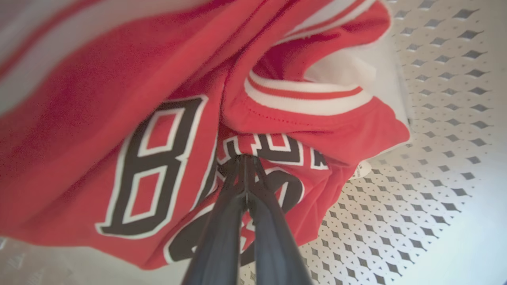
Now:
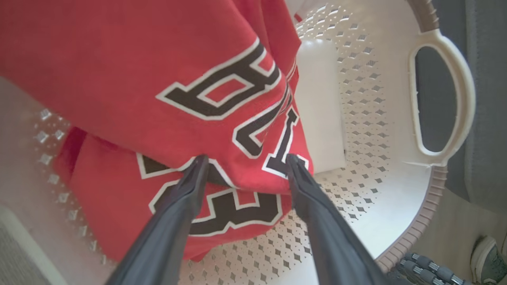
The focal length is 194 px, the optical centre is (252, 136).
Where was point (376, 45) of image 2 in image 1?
out of view
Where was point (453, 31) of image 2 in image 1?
out of view
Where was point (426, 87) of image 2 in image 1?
out of view
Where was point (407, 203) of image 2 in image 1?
out of view
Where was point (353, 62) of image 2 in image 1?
out of view
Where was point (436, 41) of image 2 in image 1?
out of view
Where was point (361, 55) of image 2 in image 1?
out of view
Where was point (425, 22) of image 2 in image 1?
out of view
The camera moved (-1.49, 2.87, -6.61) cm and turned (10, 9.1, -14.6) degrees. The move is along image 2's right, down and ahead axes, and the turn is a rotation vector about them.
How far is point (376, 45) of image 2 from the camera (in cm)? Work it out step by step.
In image 1: out of view, so can't triangulate
Estimated depth: about 16.4 cm
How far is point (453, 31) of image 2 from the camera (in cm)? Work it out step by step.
In image 1: out of view, so can't triangulate
Estimated depth: about 24.3 cm
